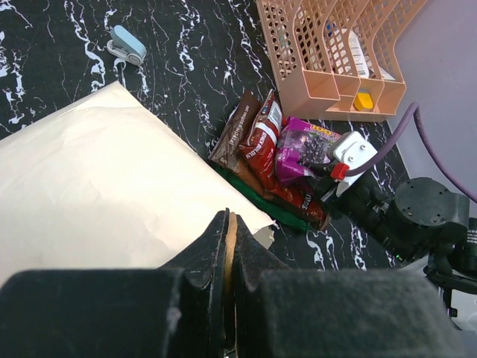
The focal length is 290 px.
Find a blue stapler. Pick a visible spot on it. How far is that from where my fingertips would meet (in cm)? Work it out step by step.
Where the fingertips would meet: at (229, 218), depth ≈ 14.9 cm
Blue stapler: at (127, 46), depth ≈ 49.6 cm
Forward = object depth − fingertip depth = 49.6 − 14.9 = 34.7 cm
Right of the fingertips ≈ -18.0 cm
Down from the fingertips ≈ -24.9 cm
Distance = √(forward² + right² + down²) = √(34.7² + (-18.0)² + (-24.9)²) = 46.3 cm
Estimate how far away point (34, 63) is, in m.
0.46
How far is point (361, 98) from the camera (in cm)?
69.8
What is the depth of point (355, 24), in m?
0.75
